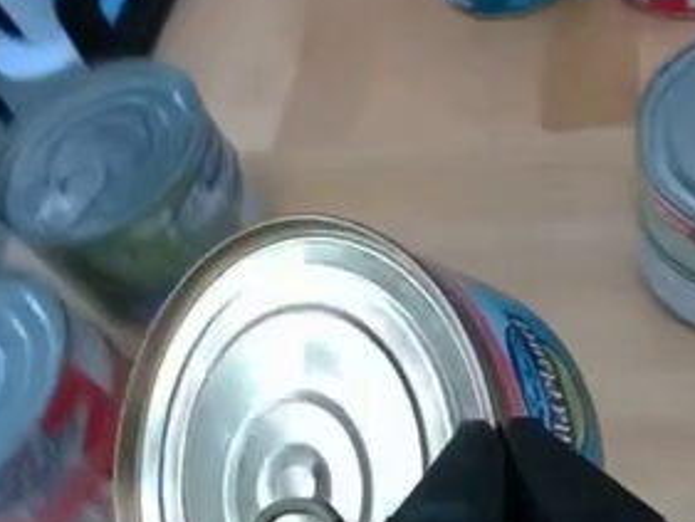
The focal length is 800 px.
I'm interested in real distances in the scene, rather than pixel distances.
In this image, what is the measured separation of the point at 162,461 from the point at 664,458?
0.166m

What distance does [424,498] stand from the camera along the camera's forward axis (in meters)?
0.075

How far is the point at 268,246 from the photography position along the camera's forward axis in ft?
0.465

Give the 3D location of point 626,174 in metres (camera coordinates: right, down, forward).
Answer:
(0.110, -0.034, 0.309)

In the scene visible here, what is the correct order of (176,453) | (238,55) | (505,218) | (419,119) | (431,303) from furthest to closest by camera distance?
1. (238,55)
2. (419,119)
3. (505,218)
4. (176,453)
5. (431,303)

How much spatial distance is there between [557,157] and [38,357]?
0.206 metres

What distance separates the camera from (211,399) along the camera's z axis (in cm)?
14.5

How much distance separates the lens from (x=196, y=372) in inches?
5.80

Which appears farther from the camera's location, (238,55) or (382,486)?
(238,55)

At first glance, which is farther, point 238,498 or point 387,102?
point 387,102

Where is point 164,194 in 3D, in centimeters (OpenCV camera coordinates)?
(-6.2, -2.2, 28.4)

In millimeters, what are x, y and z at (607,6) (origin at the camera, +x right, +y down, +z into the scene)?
(140, -137, 428)

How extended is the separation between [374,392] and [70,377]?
0.522 feet

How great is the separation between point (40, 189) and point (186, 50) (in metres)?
0.226

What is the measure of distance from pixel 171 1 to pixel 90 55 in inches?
2.49

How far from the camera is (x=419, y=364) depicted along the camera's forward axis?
11.9 cm

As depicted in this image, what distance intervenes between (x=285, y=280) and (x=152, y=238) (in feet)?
0.530

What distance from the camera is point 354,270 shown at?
130mm

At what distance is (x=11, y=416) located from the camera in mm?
247

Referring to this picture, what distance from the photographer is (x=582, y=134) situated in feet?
1.073

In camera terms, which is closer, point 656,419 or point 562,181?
point 656,419

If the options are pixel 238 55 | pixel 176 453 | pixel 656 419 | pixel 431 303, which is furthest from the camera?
pixel 238 55

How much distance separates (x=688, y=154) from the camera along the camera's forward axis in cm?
22.8
